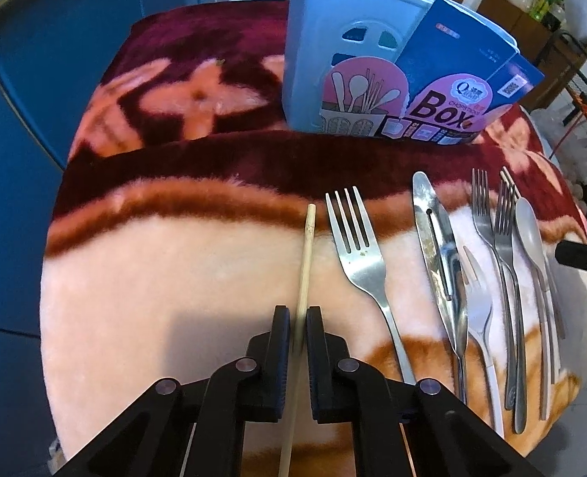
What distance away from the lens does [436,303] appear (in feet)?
0.431

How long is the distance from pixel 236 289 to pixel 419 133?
0.166m

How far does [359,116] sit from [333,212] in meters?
0.071

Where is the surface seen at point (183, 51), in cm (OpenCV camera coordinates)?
(-11.4, -19.3, 20.0)

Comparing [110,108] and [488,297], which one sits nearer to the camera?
[488,297]

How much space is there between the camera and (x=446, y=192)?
0.528 feet

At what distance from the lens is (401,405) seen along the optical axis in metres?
0.060

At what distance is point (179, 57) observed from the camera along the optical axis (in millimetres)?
195

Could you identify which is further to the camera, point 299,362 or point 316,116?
point 316,116

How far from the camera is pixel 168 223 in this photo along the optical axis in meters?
0.134

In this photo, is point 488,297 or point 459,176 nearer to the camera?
point 488,297

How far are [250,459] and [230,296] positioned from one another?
8.6 cm

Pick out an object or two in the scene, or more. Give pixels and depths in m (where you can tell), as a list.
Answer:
- peeler [434,244]: 0.140 m
- light-blue utensil holder [339,32]: 0.100 m
- wooden chopstick [306,252]: 0.134 m
- pale spoon [530,235]
- small fork [477,307]: 0.124 m
- large fork [358,252]: 0.136 m

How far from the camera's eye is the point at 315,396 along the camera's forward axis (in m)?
0.065

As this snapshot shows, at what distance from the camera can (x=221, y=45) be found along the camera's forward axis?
20.7 cm

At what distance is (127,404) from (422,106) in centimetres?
24.6

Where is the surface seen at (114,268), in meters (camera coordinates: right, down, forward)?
(-0.101, 0.016, 0.121)

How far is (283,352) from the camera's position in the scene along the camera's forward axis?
0.084 metres
